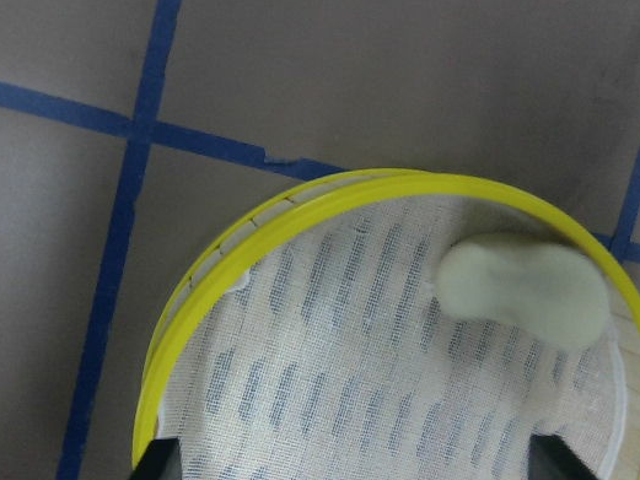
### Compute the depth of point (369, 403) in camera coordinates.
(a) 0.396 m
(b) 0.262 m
(b) 0.262 m

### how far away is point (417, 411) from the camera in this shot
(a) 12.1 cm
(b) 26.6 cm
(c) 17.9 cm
(b) 26.6 cm

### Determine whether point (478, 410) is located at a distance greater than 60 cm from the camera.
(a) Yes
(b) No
(b) No

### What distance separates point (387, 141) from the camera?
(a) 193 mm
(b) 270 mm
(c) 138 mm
(b) 270 mm

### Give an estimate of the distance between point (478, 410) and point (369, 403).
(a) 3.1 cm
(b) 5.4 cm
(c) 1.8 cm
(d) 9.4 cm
(b) 5.4 cm

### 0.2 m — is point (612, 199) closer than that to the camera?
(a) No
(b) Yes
(a) No

